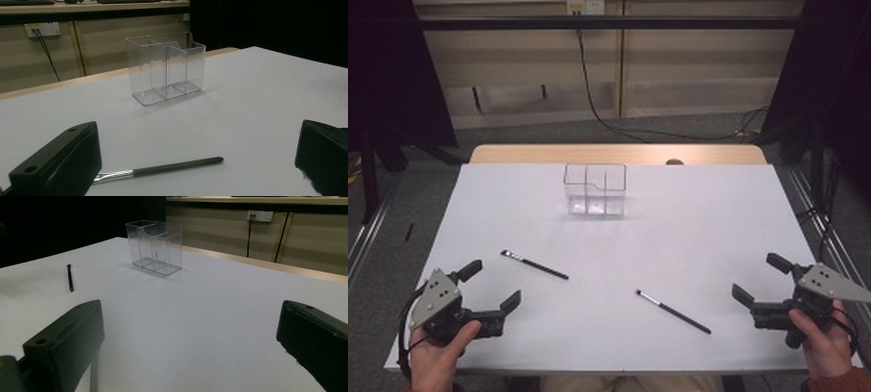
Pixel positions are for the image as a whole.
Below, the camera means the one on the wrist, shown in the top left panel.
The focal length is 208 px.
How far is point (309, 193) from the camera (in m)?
0.204
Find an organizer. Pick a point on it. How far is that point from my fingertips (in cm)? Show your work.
Where the fingertips would meet: pixel (196, 127), depth ≈ 11.2 cm
Organizer: pixel (166, 72), depth ≈ 34.0 cm
Ahead = object depth − fingertip depth = 34.0 − 11.2 = 22.8 cm
Right of the fingertips ≈ -2.8 cm
Down from the fingertips ≈ -7.6 cm
Straight-line distance = √(ahead² + right² + down²) = √(22.8² + (-2.8)² + (-7.6)²) = 24.2 cm
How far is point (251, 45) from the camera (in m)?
1.314
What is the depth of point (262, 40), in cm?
123.5
